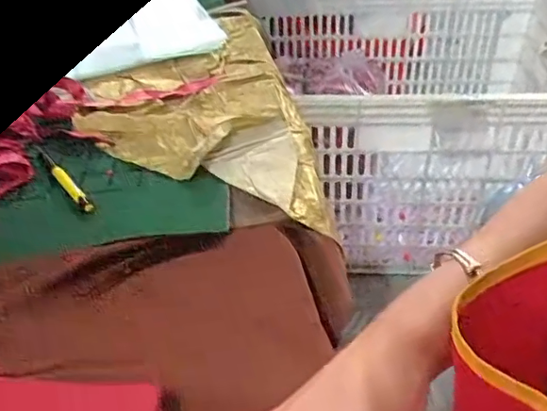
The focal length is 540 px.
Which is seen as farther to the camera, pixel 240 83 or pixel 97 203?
pixel 240 83

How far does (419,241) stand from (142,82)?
2.163 ft

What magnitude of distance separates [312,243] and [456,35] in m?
0.971

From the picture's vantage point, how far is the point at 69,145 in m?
0.550

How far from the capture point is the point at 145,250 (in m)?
0.445

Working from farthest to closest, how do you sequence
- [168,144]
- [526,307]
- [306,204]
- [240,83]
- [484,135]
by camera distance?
1. [484,135]
2. [240,83]
3. [168,144]
4. [306,204]
5. [526,307]

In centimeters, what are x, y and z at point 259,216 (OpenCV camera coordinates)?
(-1.2, 1.0, 47.9)

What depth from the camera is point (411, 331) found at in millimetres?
237

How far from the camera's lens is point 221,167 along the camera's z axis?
1.687ft

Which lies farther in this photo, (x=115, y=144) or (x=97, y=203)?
(x=115, y=144)

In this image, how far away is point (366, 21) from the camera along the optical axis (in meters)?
1.243

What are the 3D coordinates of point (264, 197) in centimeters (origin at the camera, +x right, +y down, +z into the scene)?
(-0.8, -0.7, 49.2)

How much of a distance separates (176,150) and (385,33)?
0.888 metres

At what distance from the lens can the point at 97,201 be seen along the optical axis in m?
0.493

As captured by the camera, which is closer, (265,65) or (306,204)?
(306,204)

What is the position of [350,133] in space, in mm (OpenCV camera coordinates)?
(125, -118, 879)

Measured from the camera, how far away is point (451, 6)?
1.218m

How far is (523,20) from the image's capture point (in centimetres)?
122.2

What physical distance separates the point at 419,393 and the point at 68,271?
314 mm

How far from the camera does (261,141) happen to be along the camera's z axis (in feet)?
1.764

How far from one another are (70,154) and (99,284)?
159 mm

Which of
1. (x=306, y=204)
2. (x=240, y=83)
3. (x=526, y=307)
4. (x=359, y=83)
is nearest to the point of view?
(x=526, y=307)

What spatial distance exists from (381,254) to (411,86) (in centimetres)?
50.9
